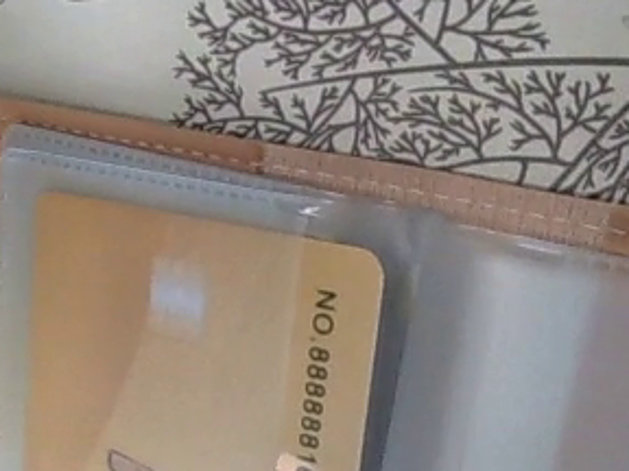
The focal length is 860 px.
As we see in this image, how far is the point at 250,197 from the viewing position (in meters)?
0.117

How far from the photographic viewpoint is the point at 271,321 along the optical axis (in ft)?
0.383

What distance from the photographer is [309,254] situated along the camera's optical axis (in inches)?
4.47

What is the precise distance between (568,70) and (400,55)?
0.066 ft

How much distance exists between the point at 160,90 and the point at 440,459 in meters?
0.064

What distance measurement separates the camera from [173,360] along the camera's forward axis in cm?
12.5

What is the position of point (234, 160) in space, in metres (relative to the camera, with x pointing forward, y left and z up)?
(0.119, 0.011, 0.010)

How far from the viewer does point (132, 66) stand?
0.125m

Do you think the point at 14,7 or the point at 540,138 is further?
the point at 14,7

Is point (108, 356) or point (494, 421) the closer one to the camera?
point (494, 421)

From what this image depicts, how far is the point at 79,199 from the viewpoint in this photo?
0.421 ft

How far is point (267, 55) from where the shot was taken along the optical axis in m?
0.115

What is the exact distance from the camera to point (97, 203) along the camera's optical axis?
127 mm

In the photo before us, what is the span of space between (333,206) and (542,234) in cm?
2.7

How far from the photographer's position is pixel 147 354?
0.416 ft

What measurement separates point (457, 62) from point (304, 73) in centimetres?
2.0

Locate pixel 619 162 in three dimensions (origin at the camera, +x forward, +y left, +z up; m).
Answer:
(0.098, -0.034, 0.008)

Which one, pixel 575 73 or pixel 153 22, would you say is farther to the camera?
pixel 153 22

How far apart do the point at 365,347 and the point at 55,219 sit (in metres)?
0.054

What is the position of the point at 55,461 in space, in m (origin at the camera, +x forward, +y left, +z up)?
(0.138, 0.043, -0.038)

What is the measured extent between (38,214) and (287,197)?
43 millimetres
